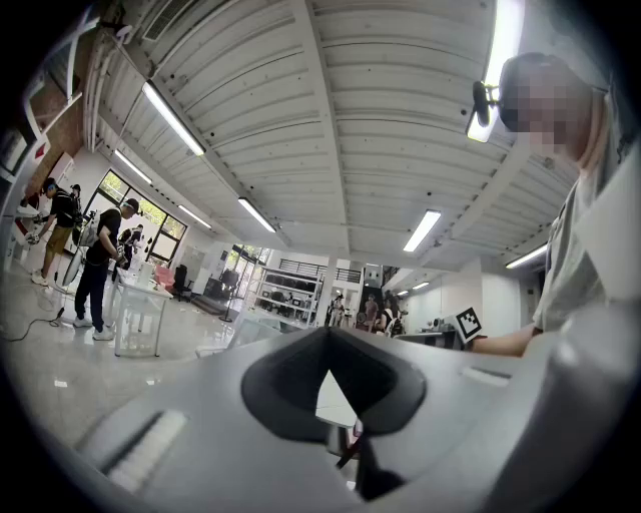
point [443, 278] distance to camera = 165.3 inches
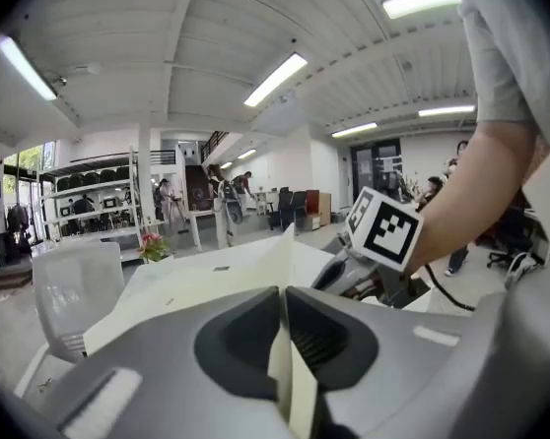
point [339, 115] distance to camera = 121.3 inches
